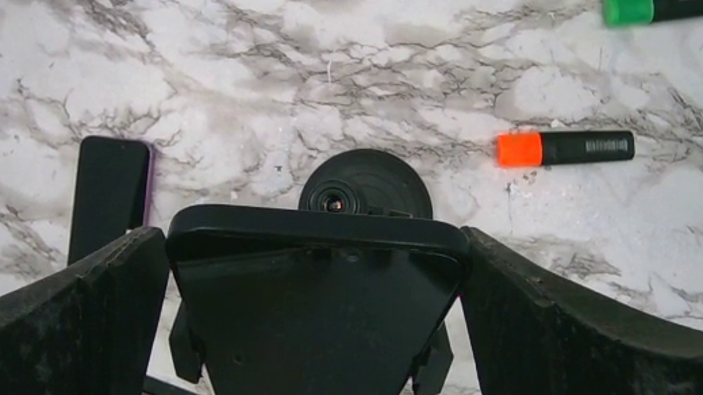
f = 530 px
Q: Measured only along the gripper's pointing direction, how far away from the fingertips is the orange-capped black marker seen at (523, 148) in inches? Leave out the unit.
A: 8.1
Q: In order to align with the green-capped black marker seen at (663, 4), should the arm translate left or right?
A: right
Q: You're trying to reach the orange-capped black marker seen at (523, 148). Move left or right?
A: right
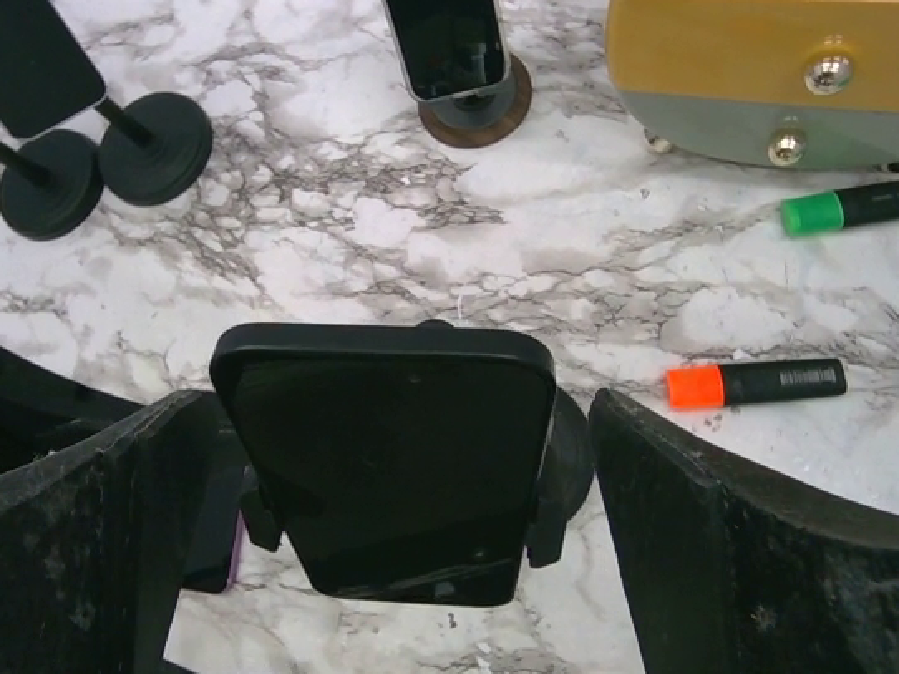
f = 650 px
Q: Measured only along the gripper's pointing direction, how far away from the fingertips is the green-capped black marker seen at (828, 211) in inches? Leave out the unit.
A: 9.8
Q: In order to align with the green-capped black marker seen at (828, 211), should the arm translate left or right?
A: right
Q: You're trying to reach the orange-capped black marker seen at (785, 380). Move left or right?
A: right
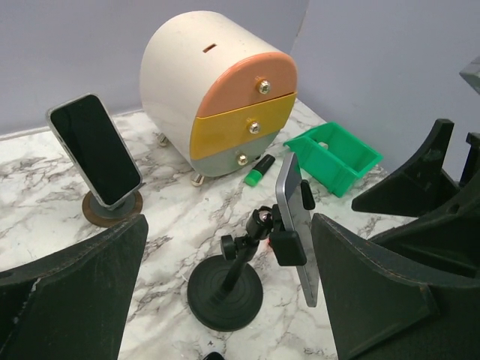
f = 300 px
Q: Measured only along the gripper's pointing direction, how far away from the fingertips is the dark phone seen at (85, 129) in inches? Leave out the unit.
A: 8.6
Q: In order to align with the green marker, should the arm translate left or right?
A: right
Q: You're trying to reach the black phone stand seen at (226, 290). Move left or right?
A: left
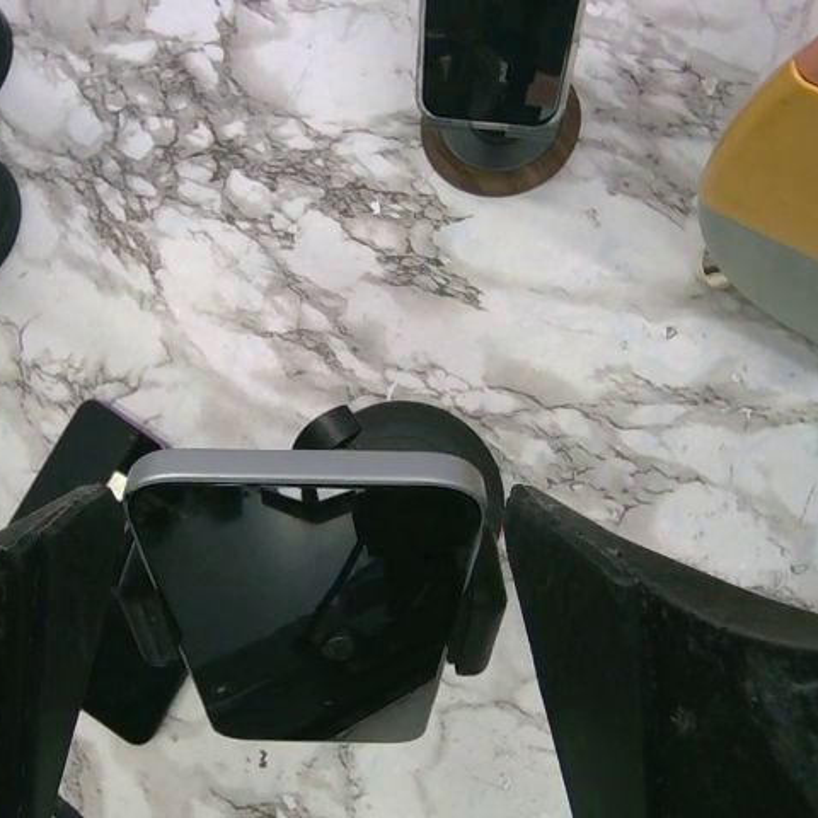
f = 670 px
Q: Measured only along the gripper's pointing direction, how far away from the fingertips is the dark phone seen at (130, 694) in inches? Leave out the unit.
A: 1.7
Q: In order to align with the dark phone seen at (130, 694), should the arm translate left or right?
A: left
